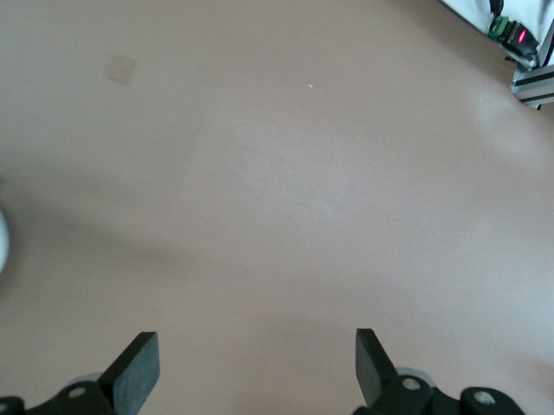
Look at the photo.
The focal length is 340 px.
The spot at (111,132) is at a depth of 358 millimetres.
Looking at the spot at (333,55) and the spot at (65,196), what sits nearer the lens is the spot at (65,196).
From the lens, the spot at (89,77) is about 345 millimetres away.
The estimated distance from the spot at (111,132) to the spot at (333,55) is 280 millimetres.
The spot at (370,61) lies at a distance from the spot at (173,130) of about 268 millimetres.
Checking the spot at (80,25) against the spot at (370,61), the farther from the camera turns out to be the spot at (370,61).
